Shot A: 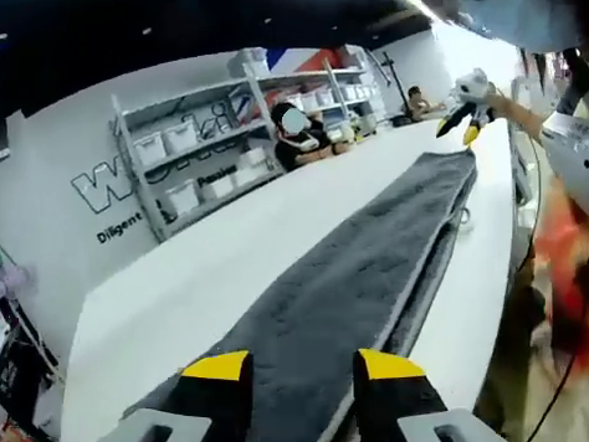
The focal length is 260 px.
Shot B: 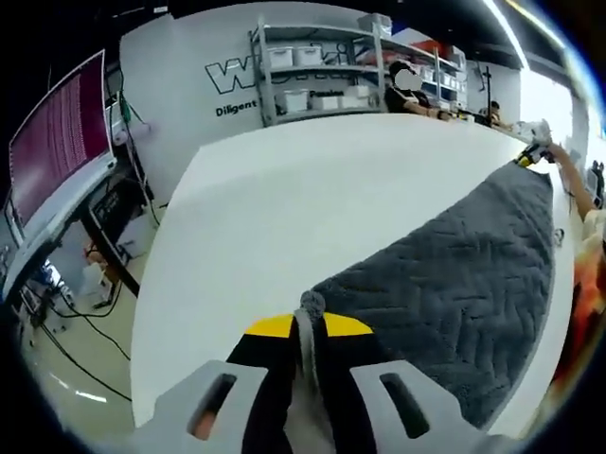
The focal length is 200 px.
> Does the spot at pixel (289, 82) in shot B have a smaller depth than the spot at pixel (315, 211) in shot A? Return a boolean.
False
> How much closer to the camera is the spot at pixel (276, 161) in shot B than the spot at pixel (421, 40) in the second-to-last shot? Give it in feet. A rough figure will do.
13
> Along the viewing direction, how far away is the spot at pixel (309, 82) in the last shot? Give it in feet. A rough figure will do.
8
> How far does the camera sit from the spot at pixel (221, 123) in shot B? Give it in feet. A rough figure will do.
7
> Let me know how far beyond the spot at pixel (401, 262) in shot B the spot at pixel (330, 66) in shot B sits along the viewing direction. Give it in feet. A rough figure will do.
5
